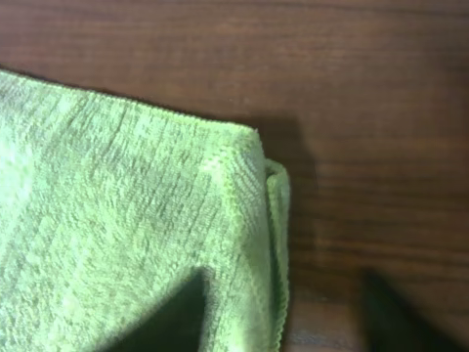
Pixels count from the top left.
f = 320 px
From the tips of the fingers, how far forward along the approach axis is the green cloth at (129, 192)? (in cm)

5.4 centimeters

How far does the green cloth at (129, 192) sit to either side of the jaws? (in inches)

2.7 inches to the left

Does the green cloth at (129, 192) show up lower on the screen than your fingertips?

no

